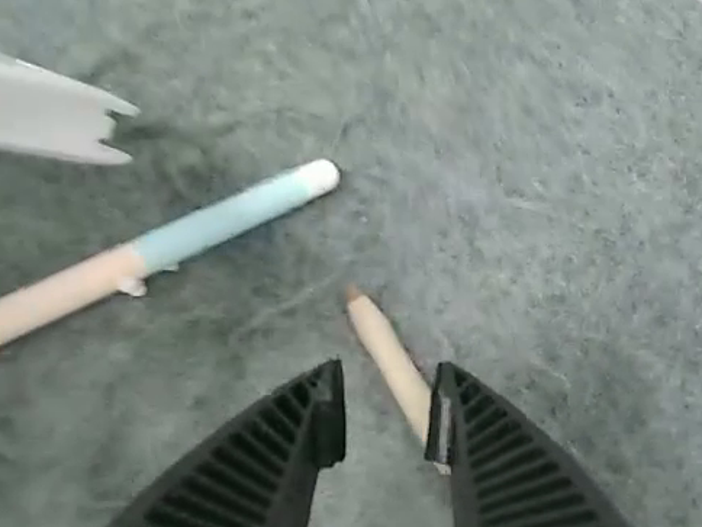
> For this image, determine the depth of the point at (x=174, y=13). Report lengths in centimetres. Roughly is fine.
26 centimetres
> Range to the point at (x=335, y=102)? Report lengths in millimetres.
256 millimetres
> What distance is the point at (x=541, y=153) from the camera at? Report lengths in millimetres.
257 millimetres
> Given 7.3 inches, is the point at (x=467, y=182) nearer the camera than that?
no
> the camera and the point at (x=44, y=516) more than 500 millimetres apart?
no
